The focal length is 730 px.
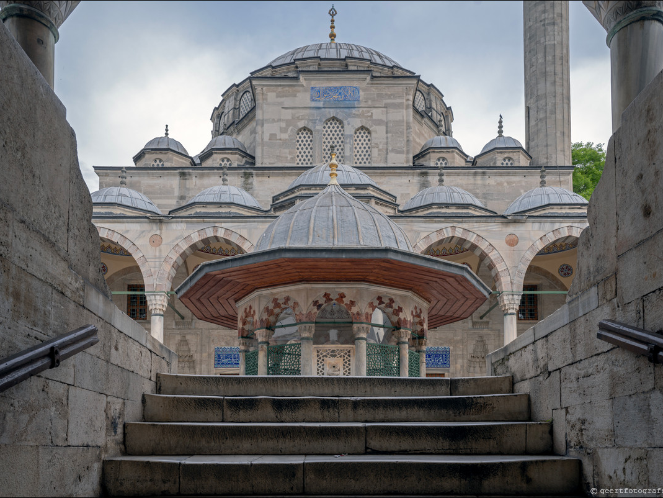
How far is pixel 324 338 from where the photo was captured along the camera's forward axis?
12960 millimetres

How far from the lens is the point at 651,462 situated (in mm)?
3334

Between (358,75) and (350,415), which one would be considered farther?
(358,75)

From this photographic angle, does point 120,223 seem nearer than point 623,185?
No

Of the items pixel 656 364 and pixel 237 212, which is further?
pixel 237 212

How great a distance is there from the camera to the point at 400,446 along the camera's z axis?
452 centimetres

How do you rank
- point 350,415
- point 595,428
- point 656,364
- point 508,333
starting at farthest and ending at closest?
1. point 508,333
2. point 350,415
3. point 595,428
4. point 656,364

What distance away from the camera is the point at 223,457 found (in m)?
4.27

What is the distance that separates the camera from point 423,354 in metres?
11.0

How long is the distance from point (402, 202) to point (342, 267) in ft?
50.5

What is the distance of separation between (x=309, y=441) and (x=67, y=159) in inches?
85.4

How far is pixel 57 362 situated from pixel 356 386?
2717 millimetres

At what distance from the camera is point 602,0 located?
555 centimetres

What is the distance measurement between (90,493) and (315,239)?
7.06 metres

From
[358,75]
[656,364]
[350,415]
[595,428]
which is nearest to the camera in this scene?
[656,364]

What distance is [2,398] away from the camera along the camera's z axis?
292cm

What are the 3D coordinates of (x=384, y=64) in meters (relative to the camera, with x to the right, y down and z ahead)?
(2.14, -7.49, 29.81)

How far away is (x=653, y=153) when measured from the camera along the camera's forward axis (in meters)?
3.47

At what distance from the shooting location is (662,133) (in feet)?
11.1

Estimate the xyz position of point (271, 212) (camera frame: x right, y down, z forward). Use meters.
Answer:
(-1.72, -1.05, 21.15)

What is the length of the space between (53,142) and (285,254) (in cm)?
557

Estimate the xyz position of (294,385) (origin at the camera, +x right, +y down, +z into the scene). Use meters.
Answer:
(-0.27, 1.00, 5.41)

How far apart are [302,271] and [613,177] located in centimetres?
622
